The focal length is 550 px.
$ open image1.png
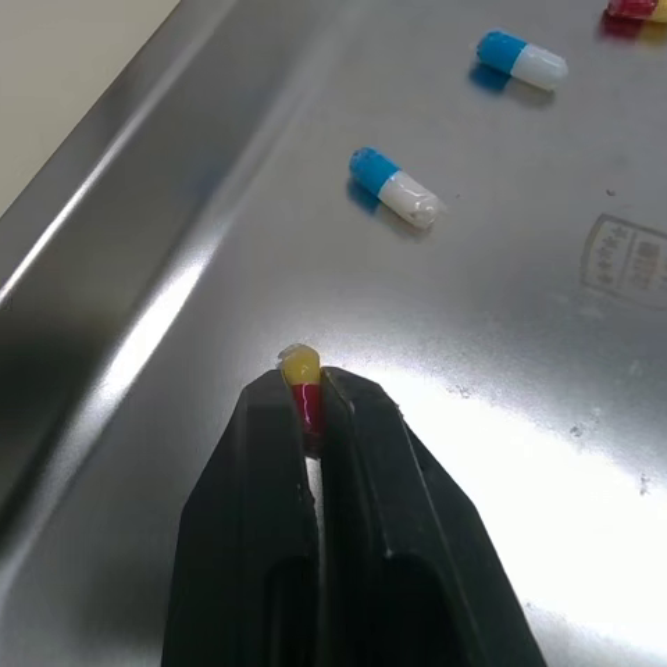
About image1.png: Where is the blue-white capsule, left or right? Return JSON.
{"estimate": "right"}
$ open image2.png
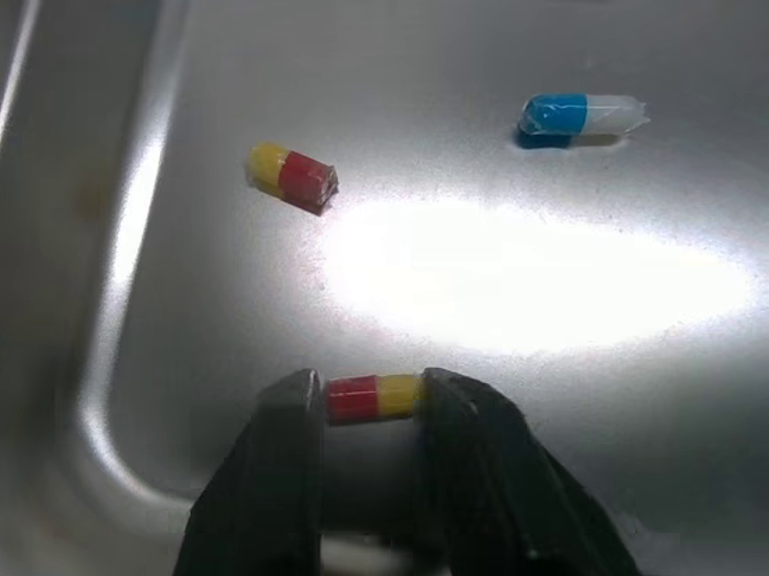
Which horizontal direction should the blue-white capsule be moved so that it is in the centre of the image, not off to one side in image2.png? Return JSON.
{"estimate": "left"}
